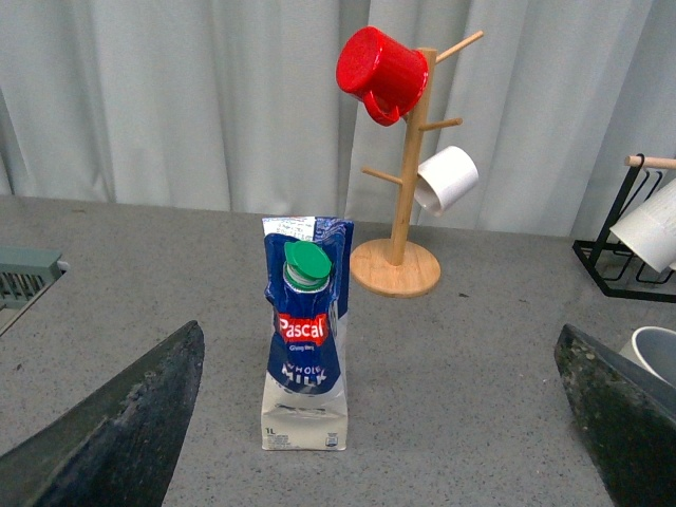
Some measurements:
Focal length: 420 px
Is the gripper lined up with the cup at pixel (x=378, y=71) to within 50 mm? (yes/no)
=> yes
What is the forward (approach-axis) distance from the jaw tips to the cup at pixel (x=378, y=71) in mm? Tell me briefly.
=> Close to 356 mm.
